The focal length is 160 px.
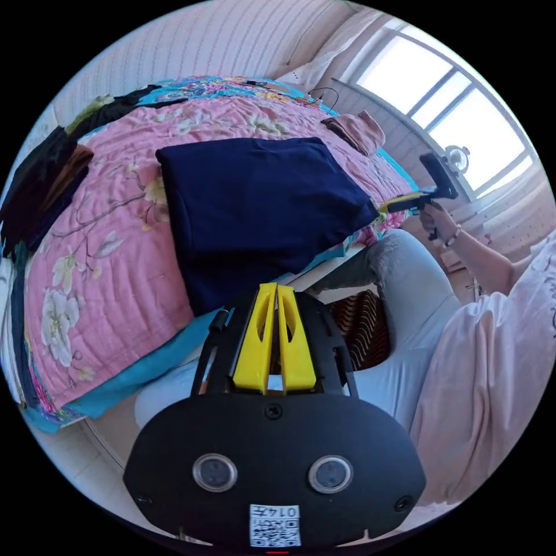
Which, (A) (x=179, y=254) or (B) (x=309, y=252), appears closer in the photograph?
(A) (x=179, y=254)

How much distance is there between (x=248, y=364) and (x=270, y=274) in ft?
0.66

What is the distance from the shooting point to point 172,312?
19.1 cm

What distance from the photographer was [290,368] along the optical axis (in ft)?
0.22

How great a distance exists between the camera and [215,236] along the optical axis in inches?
8.72

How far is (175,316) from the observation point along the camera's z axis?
19.2cm

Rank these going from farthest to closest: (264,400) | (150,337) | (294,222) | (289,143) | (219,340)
(289,143)
(294,222)
(150,337)
(219,340)
(264,400)

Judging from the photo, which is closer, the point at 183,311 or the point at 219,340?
the point at 219,340

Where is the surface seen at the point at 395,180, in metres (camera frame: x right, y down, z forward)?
(0.593, -0.528, 0.613)

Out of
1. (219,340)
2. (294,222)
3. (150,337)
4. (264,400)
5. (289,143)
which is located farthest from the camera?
(289,143)

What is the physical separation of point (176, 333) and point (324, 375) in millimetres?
211

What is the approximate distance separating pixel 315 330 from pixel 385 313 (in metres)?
0.39

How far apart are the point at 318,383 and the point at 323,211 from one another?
334 millimetres

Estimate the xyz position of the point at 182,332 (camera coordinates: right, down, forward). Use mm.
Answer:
(-137, 69, 200)

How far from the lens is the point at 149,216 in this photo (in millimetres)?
199

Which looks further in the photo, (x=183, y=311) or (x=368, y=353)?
(x=368, y=353)

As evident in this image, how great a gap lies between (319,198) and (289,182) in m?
0.07

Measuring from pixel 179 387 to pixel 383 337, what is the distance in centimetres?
43.3

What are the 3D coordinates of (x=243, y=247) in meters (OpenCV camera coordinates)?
(-0.055, -0.054, 0.238)

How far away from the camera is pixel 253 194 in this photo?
271 millimetres

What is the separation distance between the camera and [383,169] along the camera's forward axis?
610 millimetres

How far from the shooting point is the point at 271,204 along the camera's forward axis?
278mm

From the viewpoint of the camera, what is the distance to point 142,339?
16.8 centimetres
